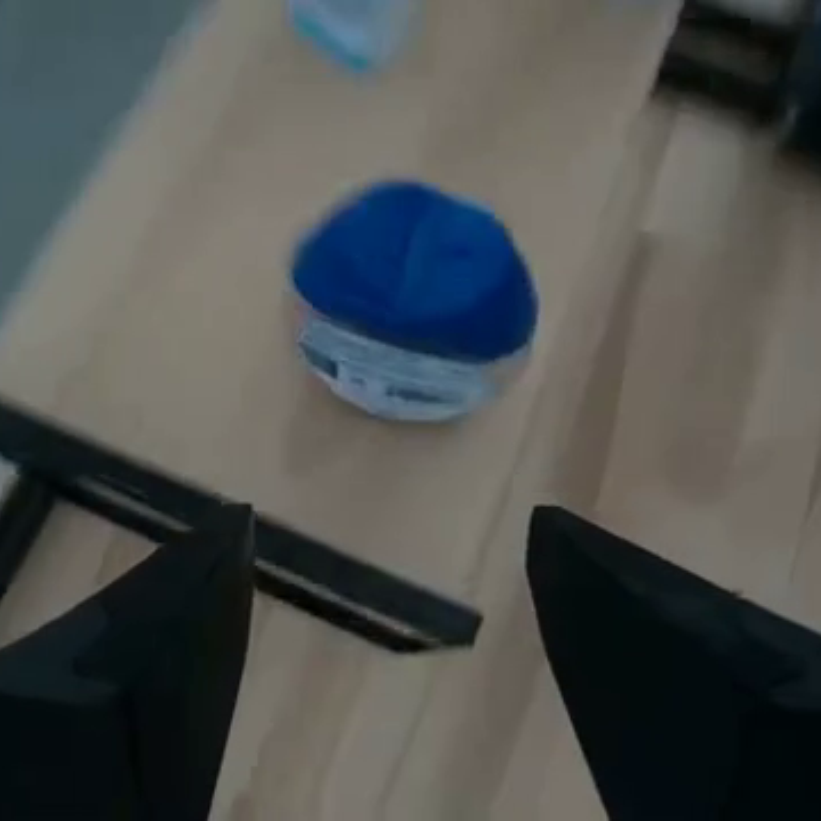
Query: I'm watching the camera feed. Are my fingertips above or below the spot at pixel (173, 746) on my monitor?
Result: above
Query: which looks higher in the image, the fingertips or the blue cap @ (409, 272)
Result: the blue cap @ (409, 272)
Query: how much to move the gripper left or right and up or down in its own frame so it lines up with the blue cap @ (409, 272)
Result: 0.9 centimeters right, 2.5 centimeters up
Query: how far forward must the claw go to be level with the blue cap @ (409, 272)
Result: 9.8 centimeters
